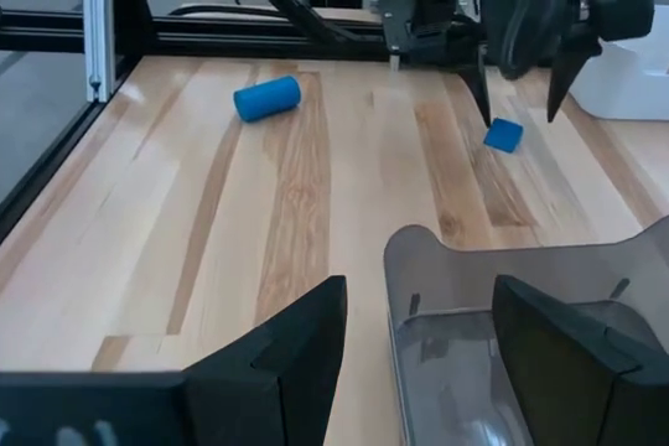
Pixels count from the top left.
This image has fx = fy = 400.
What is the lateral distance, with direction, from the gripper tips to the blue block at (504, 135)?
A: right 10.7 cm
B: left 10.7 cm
A
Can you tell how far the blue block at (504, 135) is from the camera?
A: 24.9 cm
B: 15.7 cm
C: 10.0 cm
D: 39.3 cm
D
